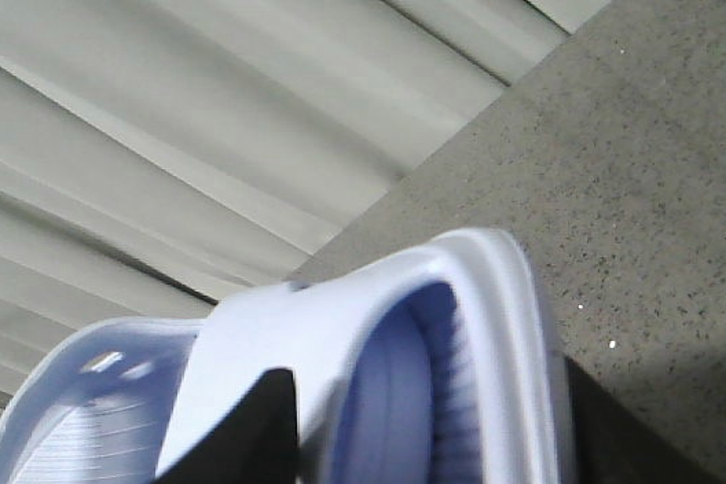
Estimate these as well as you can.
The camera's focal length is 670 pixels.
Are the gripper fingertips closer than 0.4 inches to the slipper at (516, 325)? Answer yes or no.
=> No.
